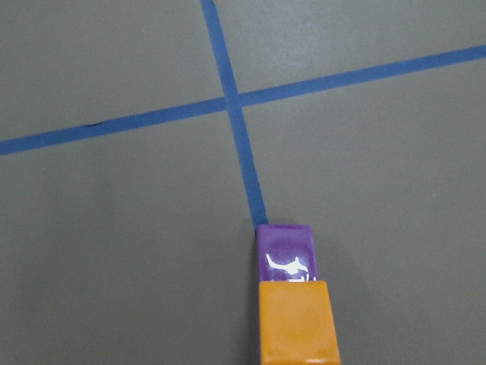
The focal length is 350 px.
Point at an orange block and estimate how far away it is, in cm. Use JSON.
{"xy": [298, 332], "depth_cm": 15.8}
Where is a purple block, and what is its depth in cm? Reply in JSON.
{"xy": [285, 246], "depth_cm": 19.8}
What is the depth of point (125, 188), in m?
0.230
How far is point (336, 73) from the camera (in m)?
0.250
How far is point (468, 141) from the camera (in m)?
0.239
